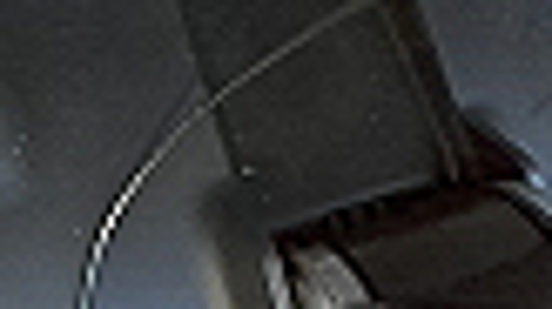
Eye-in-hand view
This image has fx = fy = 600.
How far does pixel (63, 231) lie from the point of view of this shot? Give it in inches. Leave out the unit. 14.9
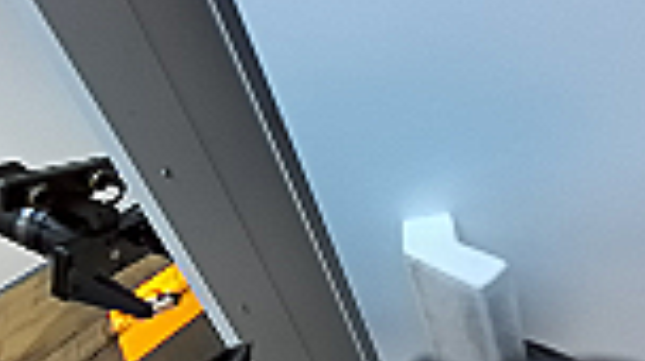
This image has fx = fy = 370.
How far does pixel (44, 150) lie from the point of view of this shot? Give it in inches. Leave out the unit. 71.1
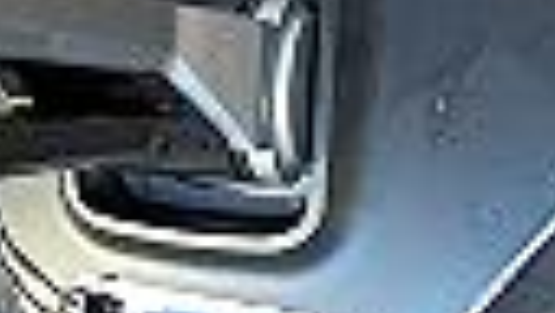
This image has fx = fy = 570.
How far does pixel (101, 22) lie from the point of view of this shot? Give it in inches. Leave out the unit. 8.6
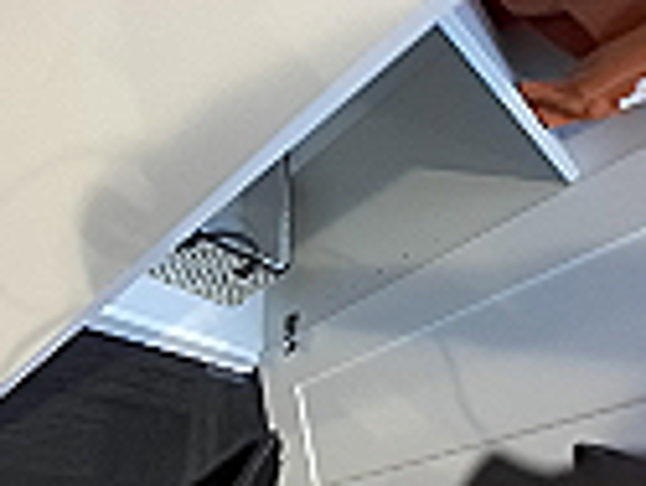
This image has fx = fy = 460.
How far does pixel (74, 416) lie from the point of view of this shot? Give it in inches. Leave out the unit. 31.7
